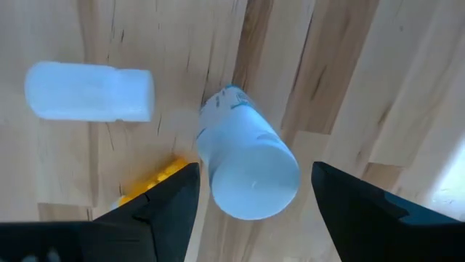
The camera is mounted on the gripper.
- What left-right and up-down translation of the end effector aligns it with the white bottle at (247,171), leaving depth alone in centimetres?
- Left: 0.6cm and up: 0.8cm
